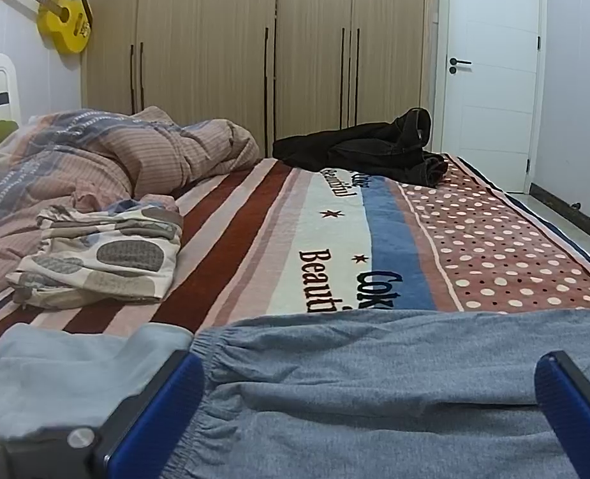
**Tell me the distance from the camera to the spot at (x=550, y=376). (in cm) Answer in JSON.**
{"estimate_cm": 8.9}

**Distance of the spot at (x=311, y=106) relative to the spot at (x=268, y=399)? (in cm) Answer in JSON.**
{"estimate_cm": 200.6}

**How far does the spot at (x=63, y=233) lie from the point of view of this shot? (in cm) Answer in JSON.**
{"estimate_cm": 60.9}

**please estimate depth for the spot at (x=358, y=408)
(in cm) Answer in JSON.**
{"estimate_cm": 29.8}

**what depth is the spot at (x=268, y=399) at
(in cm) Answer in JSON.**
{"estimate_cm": 32.3}

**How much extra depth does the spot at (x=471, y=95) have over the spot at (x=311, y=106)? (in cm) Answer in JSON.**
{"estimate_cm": 40.1}

